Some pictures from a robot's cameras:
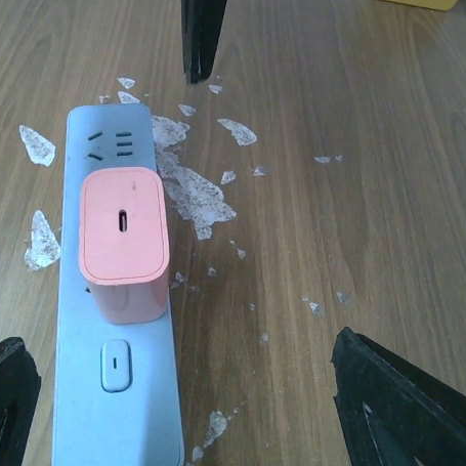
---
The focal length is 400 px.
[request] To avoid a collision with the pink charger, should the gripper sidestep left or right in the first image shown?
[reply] right
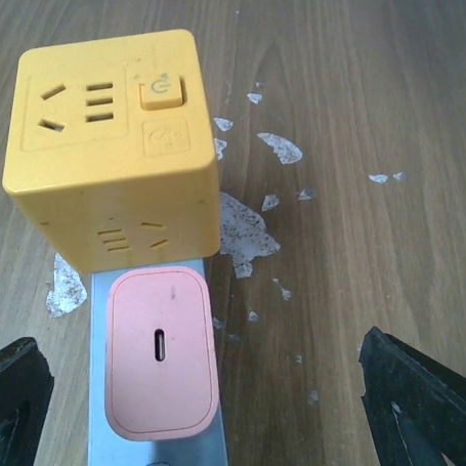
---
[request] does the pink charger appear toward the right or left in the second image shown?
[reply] left
